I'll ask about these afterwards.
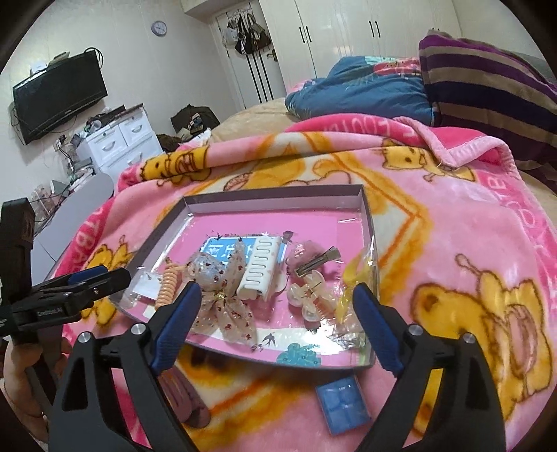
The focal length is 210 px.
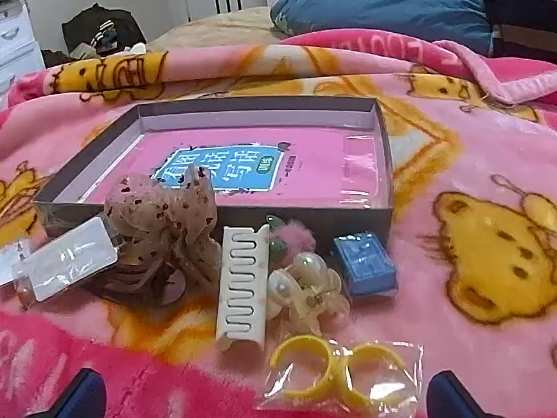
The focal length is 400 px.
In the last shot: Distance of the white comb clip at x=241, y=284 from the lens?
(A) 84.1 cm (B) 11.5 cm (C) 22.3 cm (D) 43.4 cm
C
